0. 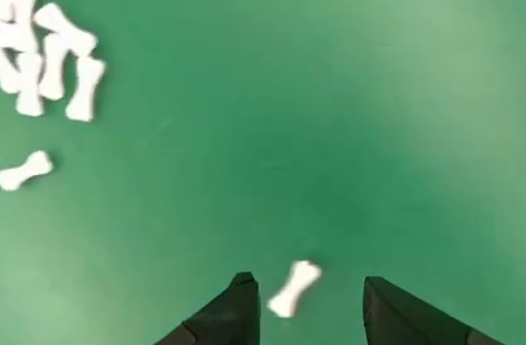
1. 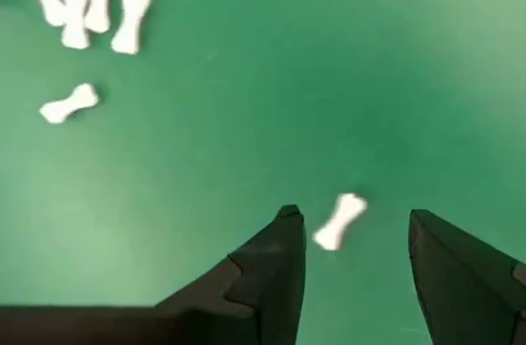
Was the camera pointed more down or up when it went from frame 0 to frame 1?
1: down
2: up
1
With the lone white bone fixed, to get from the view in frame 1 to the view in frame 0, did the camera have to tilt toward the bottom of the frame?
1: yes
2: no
2
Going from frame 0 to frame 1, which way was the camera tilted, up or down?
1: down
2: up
1
